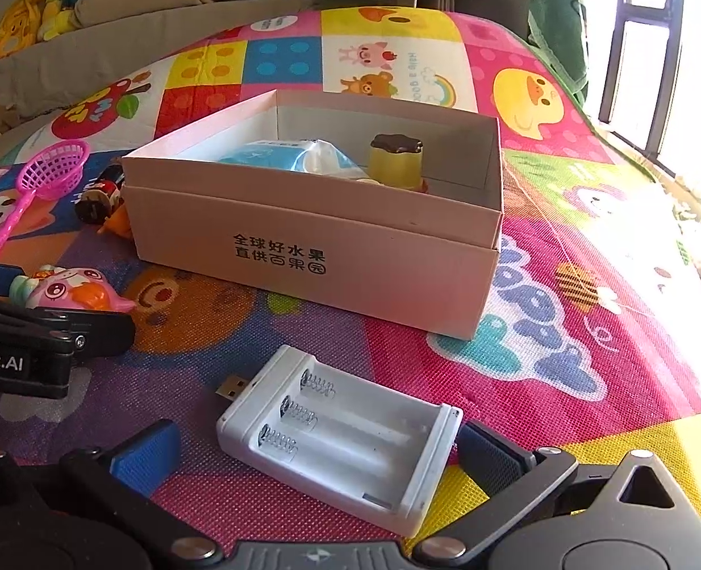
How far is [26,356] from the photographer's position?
9.3 centimetres

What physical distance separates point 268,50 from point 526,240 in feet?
1.397

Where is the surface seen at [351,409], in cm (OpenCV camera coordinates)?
(0.1, 4.8, 15.8)

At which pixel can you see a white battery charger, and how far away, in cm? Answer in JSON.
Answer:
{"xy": [342, 439], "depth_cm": 14.7}

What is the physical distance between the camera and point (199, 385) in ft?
0.561

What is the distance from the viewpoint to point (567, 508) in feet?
0.241

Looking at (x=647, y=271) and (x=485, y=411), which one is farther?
(x=647, y=271)

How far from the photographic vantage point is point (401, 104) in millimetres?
332

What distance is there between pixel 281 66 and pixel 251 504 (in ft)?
1.696

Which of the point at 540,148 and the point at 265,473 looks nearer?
the point at 265,473

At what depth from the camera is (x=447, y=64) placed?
0.521 metres

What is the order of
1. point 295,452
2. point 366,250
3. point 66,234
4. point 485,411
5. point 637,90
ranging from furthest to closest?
point 637,90 > point 66,234 > point 366,250 > point 485,411 > point 295,452

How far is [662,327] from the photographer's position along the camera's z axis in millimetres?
225

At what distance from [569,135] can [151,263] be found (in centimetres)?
56.5

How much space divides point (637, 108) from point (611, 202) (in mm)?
2802

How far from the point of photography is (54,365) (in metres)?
0.099

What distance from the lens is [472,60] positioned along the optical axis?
529 mm

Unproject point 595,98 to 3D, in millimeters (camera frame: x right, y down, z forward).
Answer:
(1931, -1488, 2681)
